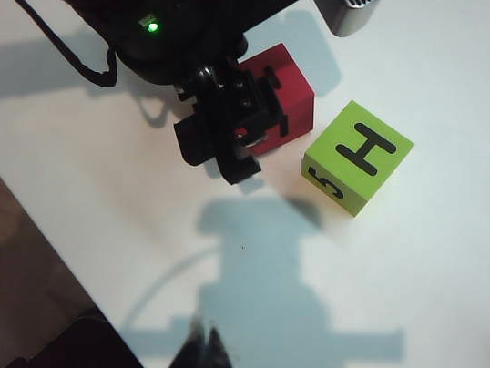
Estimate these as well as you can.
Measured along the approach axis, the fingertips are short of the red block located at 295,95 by 21.0 cm.
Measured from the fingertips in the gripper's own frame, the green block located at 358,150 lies 8.0 cm right, 4.6 cm down and 17.9 cm forward.
